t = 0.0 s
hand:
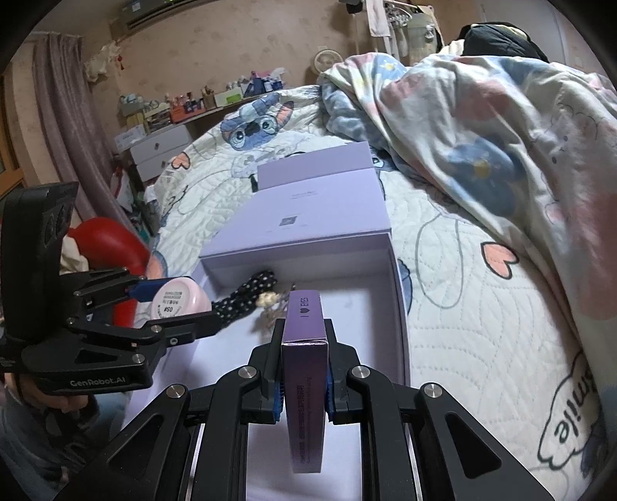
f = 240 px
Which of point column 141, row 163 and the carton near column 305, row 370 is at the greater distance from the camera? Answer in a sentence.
Between point column 141, row 163 and the carton near column 305, row 370, the object deeper in the scene is point column 141, row 163.
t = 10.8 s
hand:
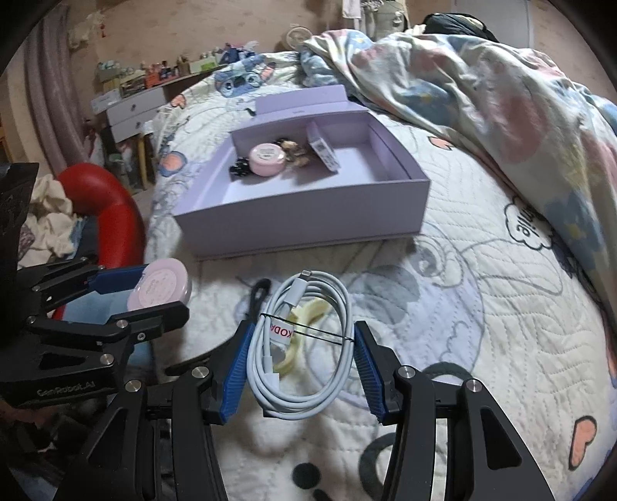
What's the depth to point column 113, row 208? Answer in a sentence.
Measured from the camera, point column 113, row 208 is 61.9 centimetres away.
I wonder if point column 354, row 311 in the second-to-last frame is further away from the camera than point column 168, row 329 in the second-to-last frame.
yes
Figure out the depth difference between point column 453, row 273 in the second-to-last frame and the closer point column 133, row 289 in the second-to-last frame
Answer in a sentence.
Compared with point column 133, row 289 in the second-to-last frame, point column 453, row 273 in the second-to-last frame is farther from the lens by 6.2 centimetres.
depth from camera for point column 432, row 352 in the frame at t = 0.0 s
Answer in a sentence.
Point column 432, row 352 in the frame at t = 0.0 s sits 17.0 centimetres from the camera.
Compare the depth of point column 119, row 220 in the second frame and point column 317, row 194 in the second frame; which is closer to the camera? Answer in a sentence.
Weighing point column 119, row 220 in the second frame against point column 317, row 194 in the second frame for camera distance, the nearer is point column 317, row 194 in the second frame.
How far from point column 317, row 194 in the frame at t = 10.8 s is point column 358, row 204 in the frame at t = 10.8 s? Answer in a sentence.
The vector from point column 358, row 204 in the frame at t = 10.8 s to point column 317, row 194 in the frame at t = 10.8 s has a length of 3.4 centimetres.
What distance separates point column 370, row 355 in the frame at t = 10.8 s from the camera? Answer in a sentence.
The distance between the lens and point column 370, row 355 in the frame at t = 10.8 s is 8.7 centimetres.
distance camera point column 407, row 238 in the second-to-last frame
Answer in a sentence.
Relative to the camera, point column 407, row 238 in the second-to-last frame sits at a depth of 26.9 centimetres.
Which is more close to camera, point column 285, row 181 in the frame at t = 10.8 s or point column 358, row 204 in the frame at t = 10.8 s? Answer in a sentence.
Between point column 285, row 181 in the frame at t = 10.8 s and point column 358, row 204 in the frame at t = 10.8 s, the one more in the foreground is point column 358, row 204 in the frame at t = 10.8 s.
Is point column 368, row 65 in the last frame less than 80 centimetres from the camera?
yes
